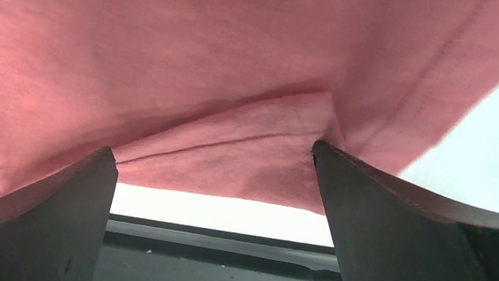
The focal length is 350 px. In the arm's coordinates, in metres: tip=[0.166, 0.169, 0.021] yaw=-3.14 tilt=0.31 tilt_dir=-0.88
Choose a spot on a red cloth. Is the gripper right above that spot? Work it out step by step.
Red cloth: at (201, 34)
Where the gripper would land: (218, 140)
Error right in the image ≈ -0.007 m
Error up in the image ≈ 0.049 m
Image right, in the arm's axes = (cos(yaw), sin(yaw)) = (cos(-3.14), sin(-3.14)) = (-1.000, -0.002)
Image up, in the arm's axes = (-sin(yaw), cos(yaw)) = (0.002, -1.000)
Move = error right × image right + error up × image up = -0.007 × (-1.000, -0.002) + 0.049 × (0.002, -1.000) = (0.007, -0.049) m
Goal = tip + move = (0.166, 0.169) + (0.007, -0.049) = (0.173, 0.120) m
Length of the move = √(0.007² + (-0.049)²) = 0.049 m
Lined up (within 0.02 m)? 0.049 ≥ 0.02, so no
